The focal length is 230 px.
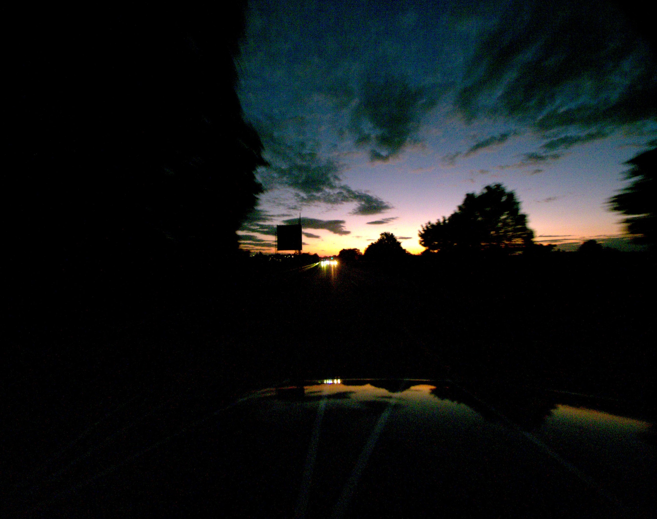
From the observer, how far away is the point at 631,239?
17.2 m

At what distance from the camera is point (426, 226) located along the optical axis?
139ft

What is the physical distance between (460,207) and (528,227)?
28.3 ft

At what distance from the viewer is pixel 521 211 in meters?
28.3

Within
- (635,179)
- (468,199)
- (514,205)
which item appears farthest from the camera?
(468,199)

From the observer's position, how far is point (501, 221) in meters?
29.3

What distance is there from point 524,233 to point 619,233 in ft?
44.2

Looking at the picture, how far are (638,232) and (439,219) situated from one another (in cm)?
2519

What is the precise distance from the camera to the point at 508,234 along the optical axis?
1087 inches

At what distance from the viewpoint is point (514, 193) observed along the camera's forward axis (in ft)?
95.6

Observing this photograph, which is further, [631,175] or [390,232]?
[390,232]

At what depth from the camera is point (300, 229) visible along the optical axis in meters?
33.4

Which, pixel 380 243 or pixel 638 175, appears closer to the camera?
pixel 638 175

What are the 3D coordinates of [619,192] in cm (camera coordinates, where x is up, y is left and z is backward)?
(445, -1861, -1481)

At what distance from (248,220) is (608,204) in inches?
945

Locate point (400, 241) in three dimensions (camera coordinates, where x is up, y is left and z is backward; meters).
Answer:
(6.90, -23.82, -78.09)

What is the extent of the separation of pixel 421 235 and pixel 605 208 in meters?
27.2

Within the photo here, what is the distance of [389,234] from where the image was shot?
3086 inches

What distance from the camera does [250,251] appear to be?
625 inches

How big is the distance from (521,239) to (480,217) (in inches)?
234

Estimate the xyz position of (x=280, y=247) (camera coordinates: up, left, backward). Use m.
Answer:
(2.10, 7.19, -33.78)

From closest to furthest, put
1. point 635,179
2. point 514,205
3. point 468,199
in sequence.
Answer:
point 635,179 < point 514,205 < point 468,199
